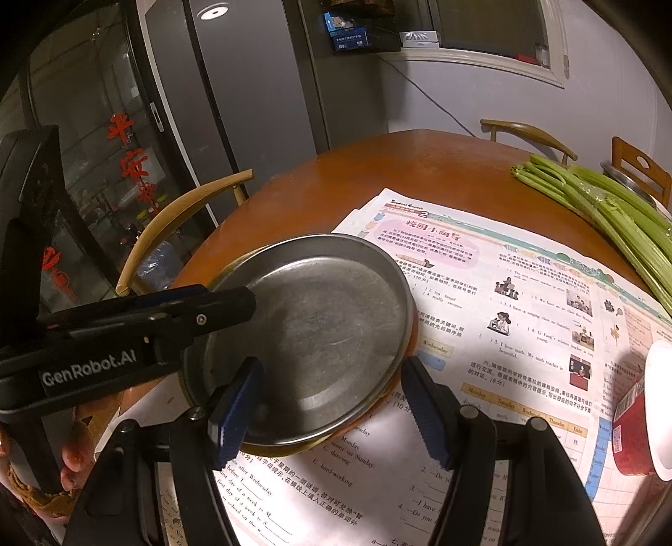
| extra camera distance the point at column 286, row 149 compared to the point at column 324, row 513 | 71.3 centimeters. |
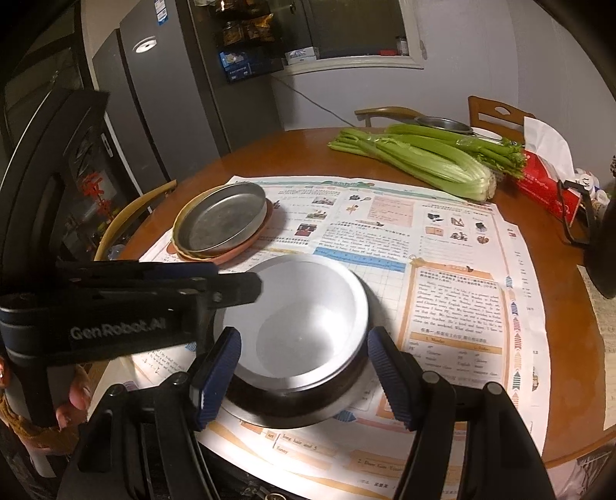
| extra camera distance the point at column 146, row 139 compared to the point at column 390, row 219 | 67.7 centimeters. |
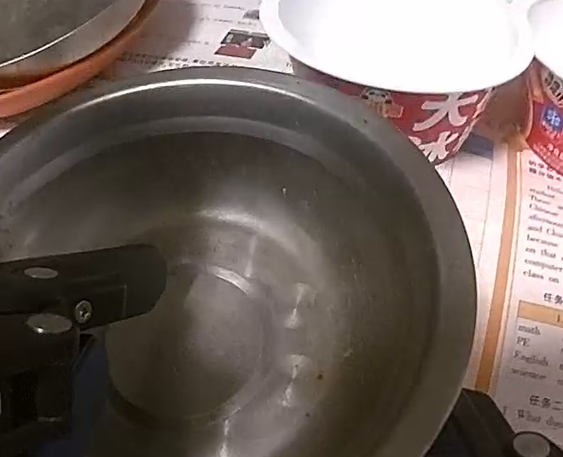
| extra camera distance the point at column 431, row 49 compared to the point at column 46, row 408 | 13.6 centimeters. |
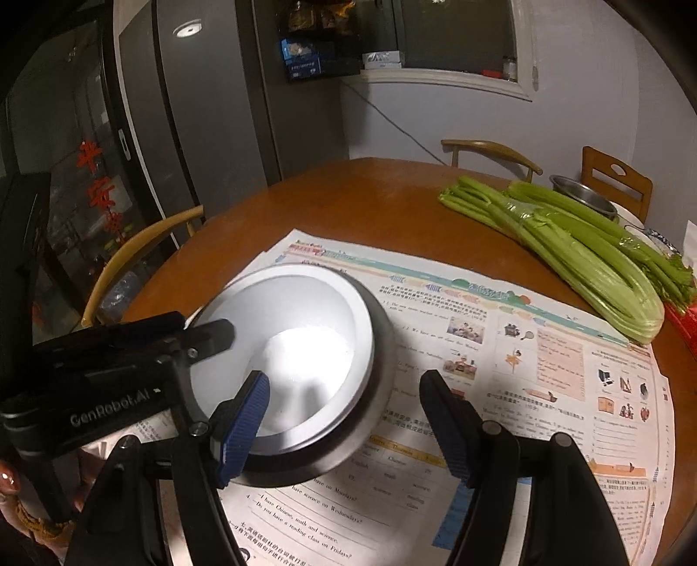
| extra camera distance the point at column 357, row 115 compared to the point at column 429, row 298 | 84.6 centimeters. |
